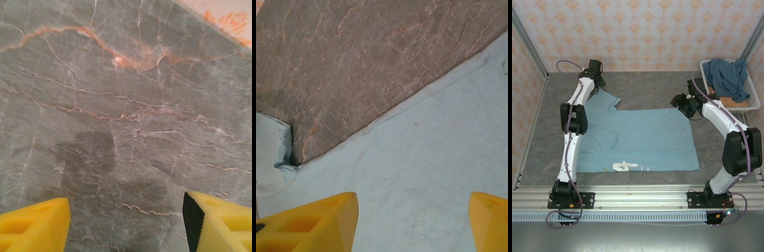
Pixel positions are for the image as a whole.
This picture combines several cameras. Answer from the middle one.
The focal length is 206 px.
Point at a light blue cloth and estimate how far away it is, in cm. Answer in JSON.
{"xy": [452, 152], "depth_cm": 21.0}
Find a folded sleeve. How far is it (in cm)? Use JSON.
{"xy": [269, 152], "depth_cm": 42.0}
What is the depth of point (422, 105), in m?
0.221
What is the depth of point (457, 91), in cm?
19.9
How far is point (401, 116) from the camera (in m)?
0.237
